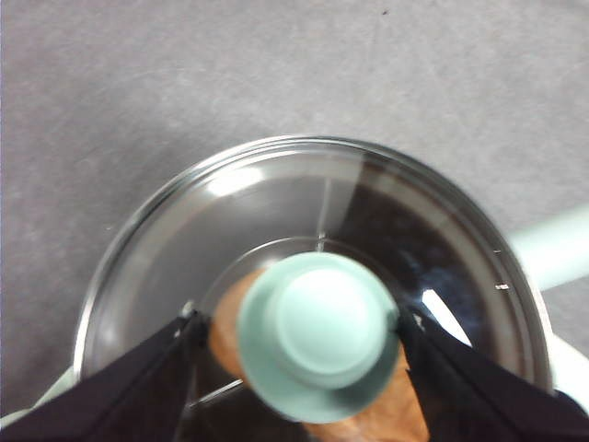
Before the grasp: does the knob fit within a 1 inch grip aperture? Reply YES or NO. NO.
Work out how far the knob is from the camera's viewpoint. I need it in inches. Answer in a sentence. It's about 4.2 inches away.
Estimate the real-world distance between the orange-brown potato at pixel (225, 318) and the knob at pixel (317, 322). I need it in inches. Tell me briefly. Close to 2.8 inches.
